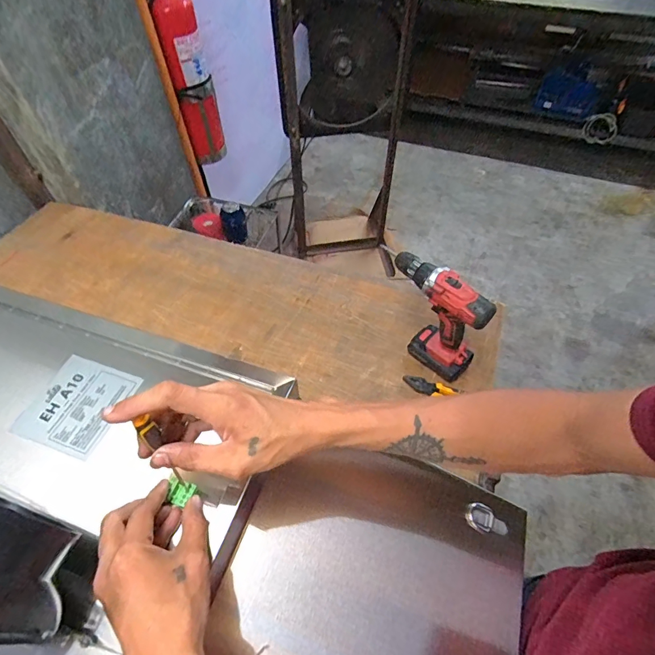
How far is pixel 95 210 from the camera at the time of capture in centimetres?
110.8

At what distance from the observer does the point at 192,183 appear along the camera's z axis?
5.134 feet

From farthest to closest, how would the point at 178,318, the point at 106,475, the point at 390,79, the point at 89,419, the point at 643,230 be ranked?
the point at 643,230 > the point at 390,79 > the point at 178,318 > the point at 106,475 > the point at 89,419

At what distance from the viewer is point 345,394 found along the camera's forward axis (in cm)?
75.7

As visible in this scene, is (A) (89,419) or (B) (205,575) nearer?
(B) (205,575)

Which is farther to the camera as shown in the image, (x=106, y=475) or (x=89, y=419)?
(x=106, y=475)

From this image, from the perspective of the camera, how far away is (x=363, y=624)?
41.9cm

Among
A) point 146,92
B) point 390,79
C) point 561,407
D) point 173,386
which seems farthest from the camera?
point 390,79

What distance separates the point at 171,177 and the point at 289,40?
2.025ft

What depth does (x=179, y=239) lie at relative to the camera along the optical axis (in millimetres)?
1027

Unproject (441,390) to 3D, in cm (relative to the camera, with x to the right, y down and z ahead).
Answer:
(21.0, 11.6, 73.9)

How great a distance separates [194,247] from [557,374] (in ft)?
5.08

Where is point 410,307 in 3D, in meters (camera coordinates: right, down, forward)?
(0.181, -0.044, 0.876)

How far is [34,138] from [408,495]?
1.19 metres

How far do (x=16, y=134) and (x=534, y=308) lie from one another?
2.06m

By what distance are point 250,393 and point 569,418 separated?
272mm

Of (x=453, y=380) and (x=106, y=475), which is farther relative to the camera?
(x=453, y=380)

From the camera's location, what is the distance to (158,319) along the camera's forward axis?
86.8 cm

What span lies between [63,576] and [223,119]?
2.70 meters

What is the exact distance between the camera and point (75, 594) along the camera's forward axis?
381 mm

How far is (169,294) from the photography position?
0.92m

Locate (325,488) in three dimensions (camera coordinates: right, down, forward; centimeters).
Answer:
(-0.3, 23.8, 59.5)

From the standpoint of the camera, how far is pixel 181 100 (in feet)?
4.96
